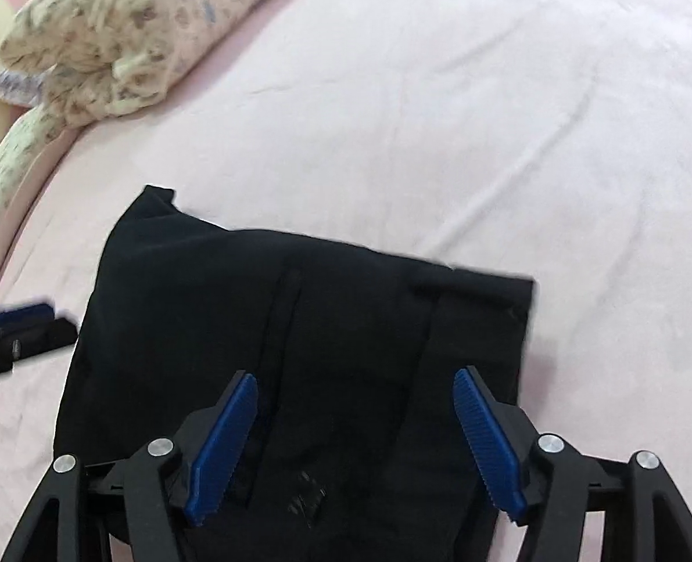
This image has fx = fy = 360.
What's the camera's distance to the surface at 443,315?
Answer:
~17.0 cm
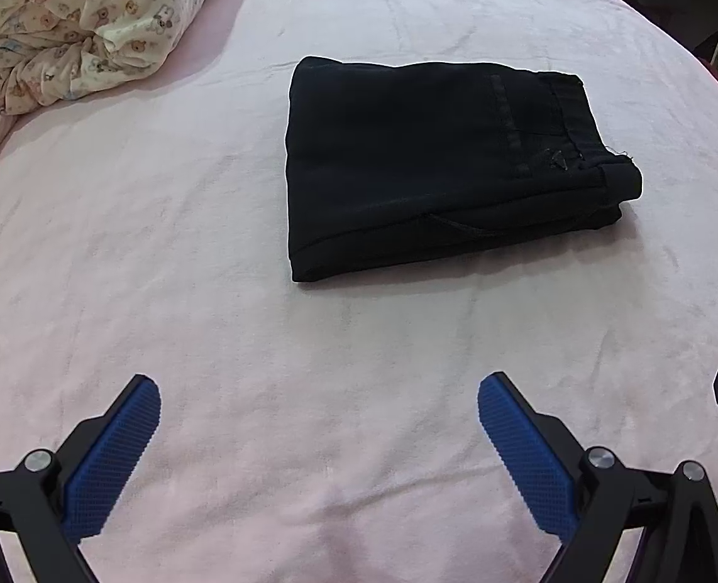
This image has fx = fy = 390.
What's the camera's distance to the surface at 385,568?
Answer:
~18.1 cm
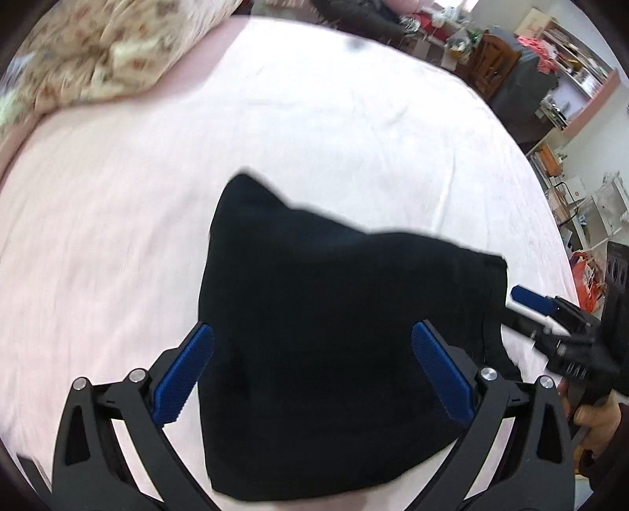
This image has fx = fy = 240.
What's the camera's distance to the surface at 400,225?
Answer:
~28.2 cm
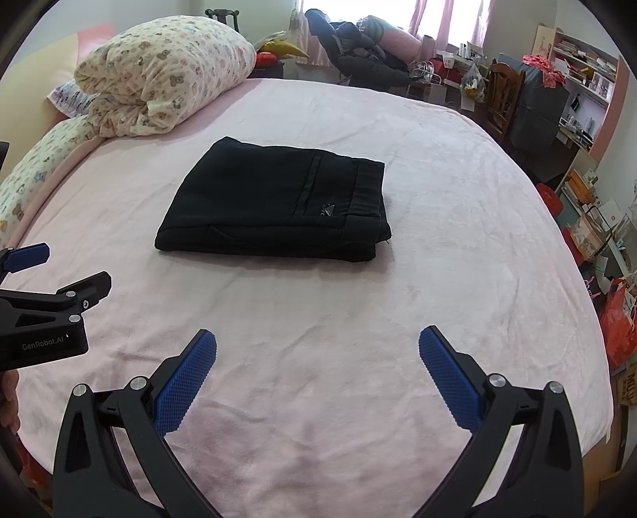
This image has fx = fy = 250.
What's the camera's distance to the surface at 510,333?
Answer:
~26.2 cm
